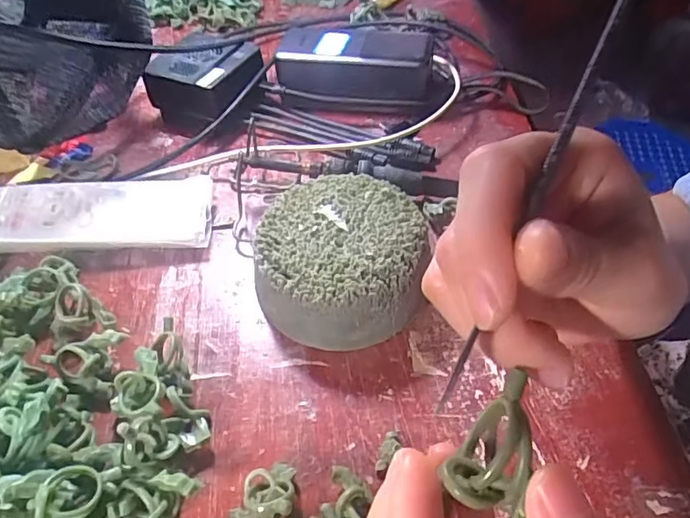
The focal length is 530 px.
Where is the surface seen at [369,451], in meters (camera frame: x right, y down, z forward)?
(0.012, 0.097, 0.265)

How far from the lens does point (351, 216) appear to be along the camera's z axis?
0.313 meters

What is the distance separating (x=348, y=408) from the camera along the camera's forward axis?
282 mm

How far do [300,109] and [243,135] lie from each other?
0.055 meters

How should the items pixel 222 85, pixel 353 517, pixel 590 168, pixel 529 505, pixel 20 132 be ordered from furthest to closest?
pixel 222 85, pixel 20 132, pixel 353 517, pixel 590 168, pixel 529 505

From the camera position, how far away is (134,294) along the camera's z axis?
1.123 feet

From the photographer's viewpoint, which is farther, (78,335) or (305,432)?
(78,335)

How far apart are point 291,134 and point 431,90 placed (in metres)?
0.123

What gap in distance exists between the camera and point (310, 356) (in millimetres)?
304

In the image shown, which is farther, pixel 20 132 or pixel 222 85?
pixel 222 85

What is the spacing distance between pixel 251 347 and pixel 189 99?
228 millimetres

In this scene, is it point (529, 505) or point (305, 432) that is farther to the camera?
point (305, 432)

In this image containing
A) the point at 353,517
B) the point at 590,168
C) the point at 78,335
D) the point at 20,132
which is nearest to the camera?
the point at 590,168

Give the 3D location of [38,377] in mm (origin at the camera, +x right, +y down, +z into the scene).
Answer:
(-177, 69, 303)

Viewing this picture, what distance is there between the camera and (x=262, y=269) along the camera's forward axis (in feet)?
0.987

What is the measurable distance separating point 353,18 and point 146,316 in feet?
1.163

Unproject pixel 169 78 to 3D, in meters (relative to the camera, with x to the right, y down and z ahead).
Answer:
(-0.142, -0.146, 0.425)

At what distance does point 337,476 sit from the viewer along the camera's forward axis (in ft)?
0.808

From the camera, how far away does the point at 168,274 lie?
13.80 inches

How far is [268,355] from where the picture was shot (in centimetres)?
30.7

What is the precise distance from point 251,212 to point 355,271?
0.425 ft

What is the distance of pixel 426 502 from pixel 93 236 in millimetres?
299

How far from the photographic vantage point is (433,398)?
28.3 centimetres
